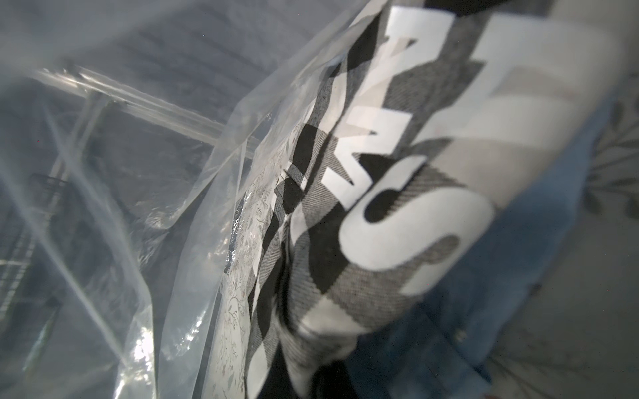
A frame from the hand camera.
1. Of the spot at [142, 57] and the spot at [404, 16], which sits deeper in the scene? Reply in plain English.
Seen from the camera, of the spot at [142, 57] and the spot at [404, 16] the further one is the spot at [142, 57].
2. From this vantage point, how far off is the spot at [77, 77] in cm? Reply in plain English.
Seen from the camera, the spot at [77, 77] lies at a depth of 49 cm.
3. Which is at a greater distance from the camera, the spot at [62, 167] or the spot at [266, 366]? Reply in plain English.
Comparing the spot at [62, 167] with the spot at [266, 366], the object at greater depth is the spot at [62, 167].
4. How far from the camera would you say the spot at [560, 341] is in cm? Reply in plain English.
The scene depth at the spot at [560, 341] is 8 cm.
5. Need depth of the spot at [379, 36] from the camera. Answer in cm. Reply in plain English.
In this image, the depth of the spot at [379, 36] is roughly 7 cm.
